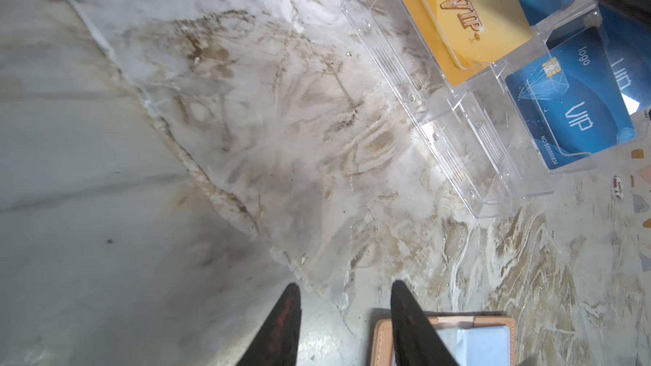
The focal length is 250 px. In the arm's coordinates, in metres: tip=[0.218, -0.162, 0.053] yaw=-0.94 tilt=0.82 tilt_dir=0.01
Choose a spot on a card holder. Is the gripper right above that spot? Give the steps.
Card holder: pixel (383, 330)
Where the gripper would land: (297, 273)
Offset right in the image ~ 0.056 m
Offset up in the image ~ -0.038 m
Image right, in the arm's axes = (cos(yaw), sin(yaw)) = (cos(-0.94), sin(-0.94)) = (0.590, -0.808)
Image up, in the arm's axes = (-sin(yaw), cos(yaw)) = (0.808, 0.590)
Move = offset right * image right + offset up * image up = 0.056 * (0.590, -0.808) + (-0.038) * (0.808, 0.590) = (0.002, -0.068) m
Goal = tip + move = (0.218, -0.162) + (0.002, -0.068) = (0.220, -0.230) m
Distance to move = sqrt(0.002**2 + (-0.068)**2) = 0.068 m
Lined up (within 0.02 m)? 0.068 >= 0.02, so no
